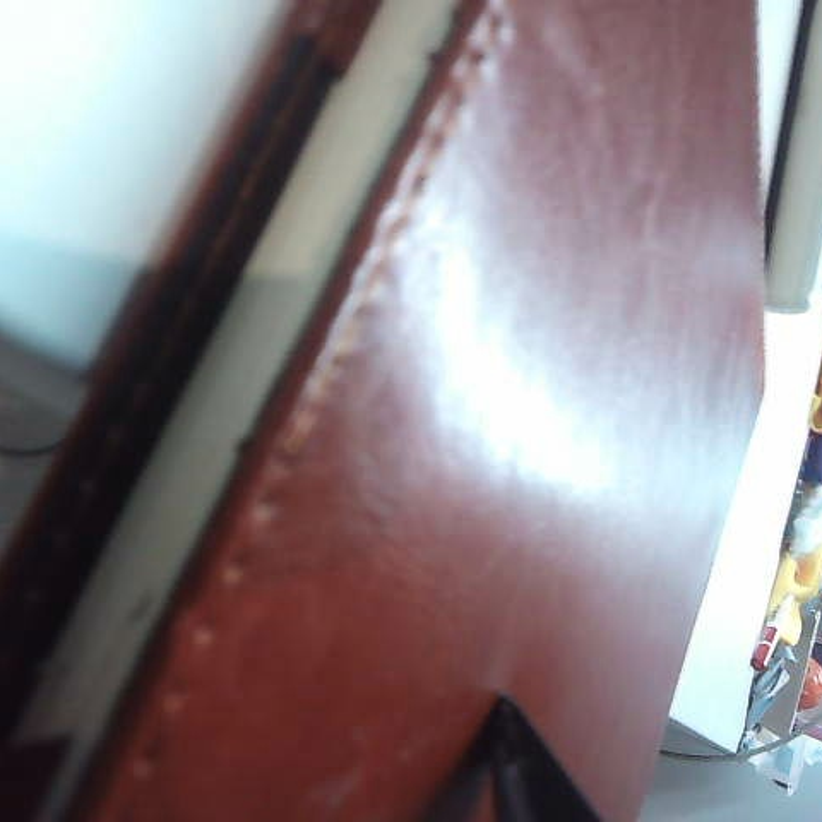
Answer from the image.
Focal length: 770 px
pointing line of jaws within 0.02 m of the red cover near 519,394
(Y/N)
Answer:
N.
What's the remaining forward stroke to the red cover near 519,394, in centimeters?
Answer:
About 0.9 cm.
